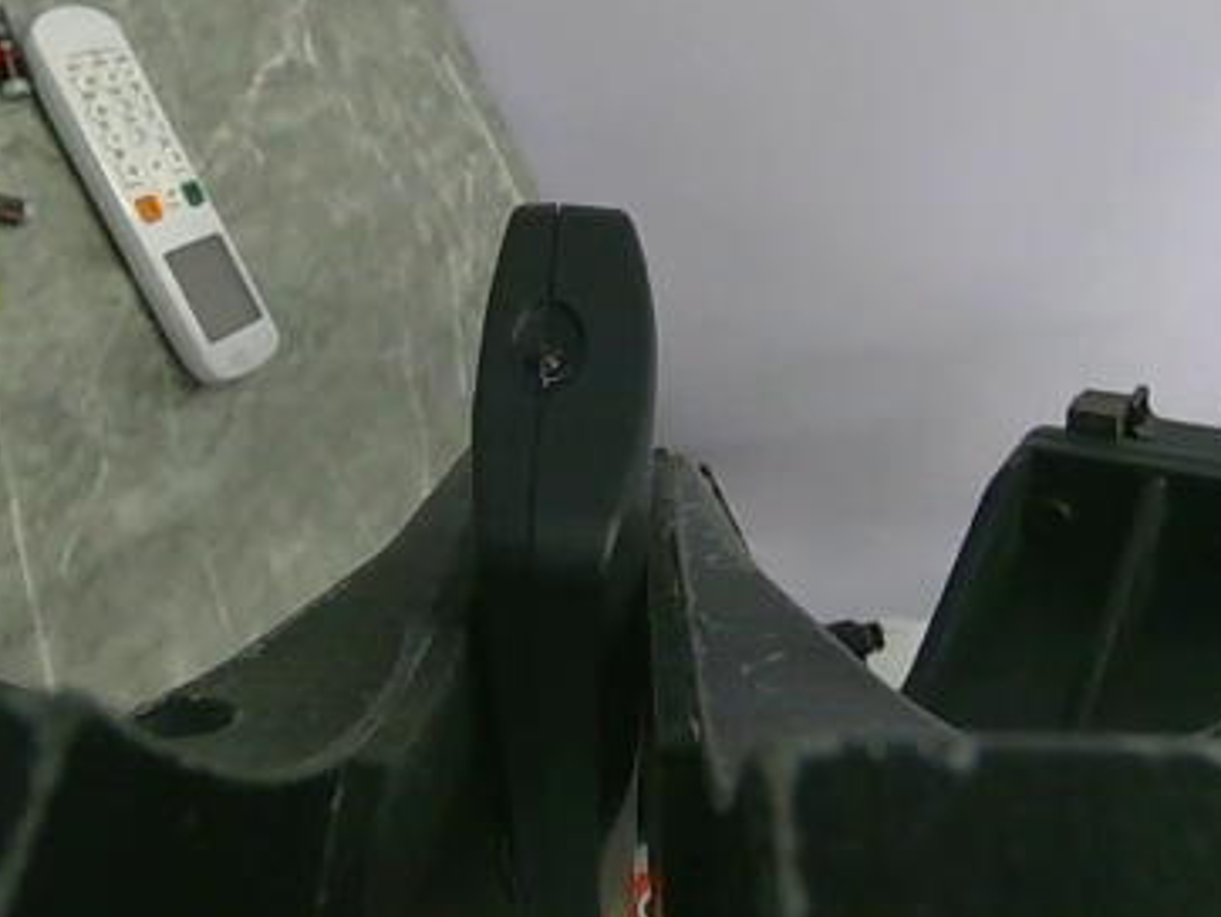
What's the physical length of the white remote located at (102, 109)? It measures roughly 5.6 in.
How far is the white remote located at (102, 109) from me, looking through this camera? Around 18.3 in.
